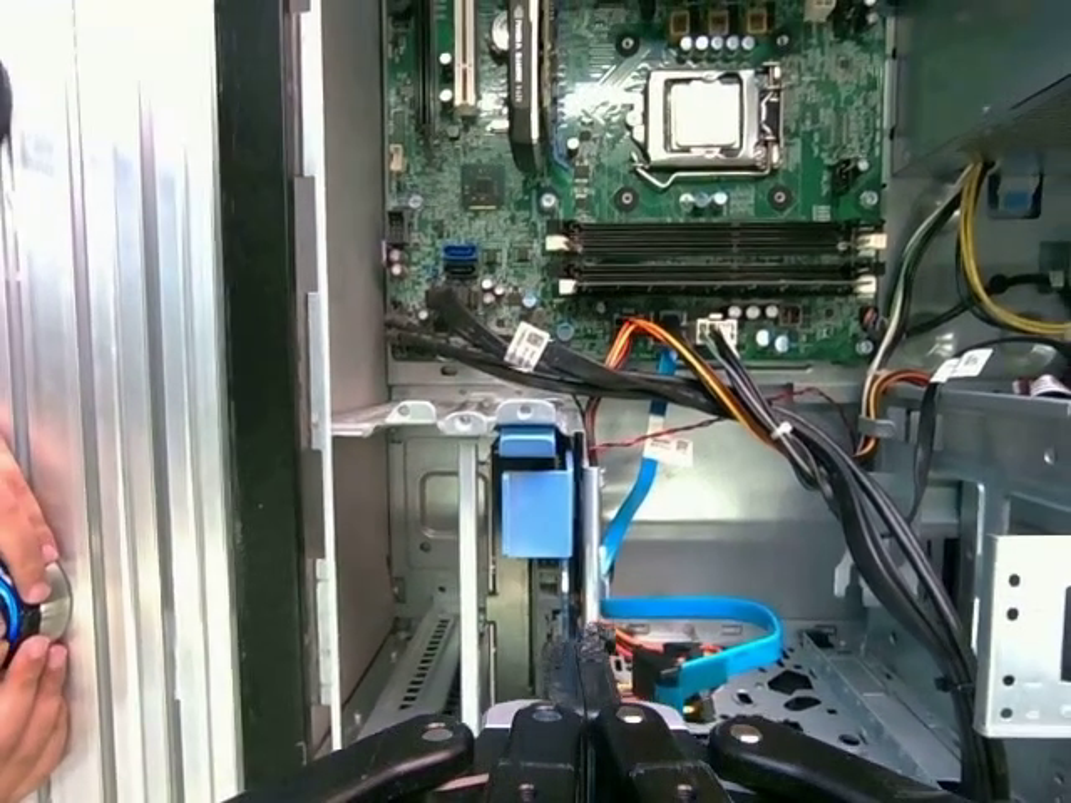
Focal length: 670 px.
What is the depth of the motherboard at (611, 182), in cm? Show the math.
Physical size ~ 24.3 cm
Edges: (387, 182), (881, 182)
Size in the image = 881 - 387 = 494 px
Distance = focal length * physical size / size in the image = 670 * 24.3 / 494 = 33.0 cm
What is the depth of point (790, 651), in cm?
33.9
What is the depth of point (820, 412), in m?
0.338
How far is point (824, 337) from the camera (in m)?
0.328
